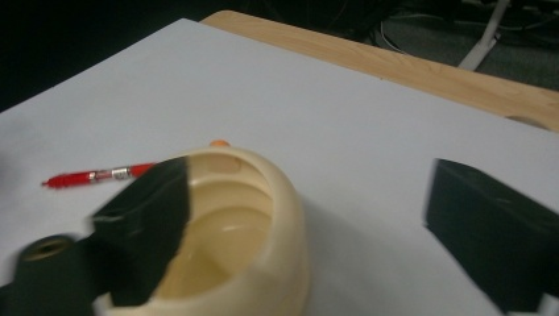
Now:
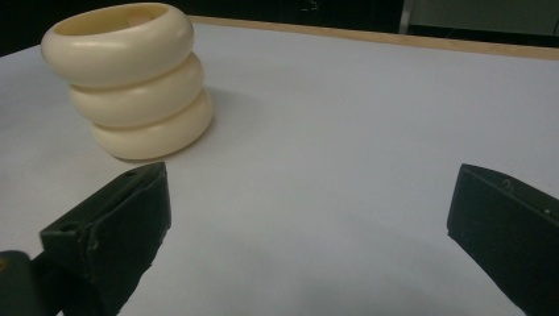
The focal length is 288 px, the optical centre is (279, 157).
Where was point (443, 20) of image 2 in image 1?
out of view
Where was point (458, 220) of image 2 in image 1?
on the gripper
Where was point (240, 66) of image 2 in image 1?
[332, 151]
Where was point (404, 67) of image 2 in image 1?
out of view
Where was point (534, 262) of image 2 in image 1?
on the gripper
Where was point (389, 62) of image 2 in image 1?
[555, 180]
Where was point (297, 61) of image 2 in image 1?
[409, 153]
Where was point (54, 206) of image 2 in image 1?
out of view
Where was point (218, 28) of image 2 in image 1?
[296, 60]
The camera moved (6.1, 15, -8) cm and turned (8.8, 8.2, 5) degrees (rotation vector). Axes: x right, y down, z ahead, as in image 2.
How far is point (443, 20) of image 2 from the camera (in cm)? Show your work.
Match in image 1: out of view, so can't triangulate
Depth by eye ≈ 144.6 cm
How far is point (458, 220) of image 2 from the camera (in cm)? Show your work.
Match in image 1: it moves with the camera, so can't triangulate
Depth by eye ≈ 8.3 cm
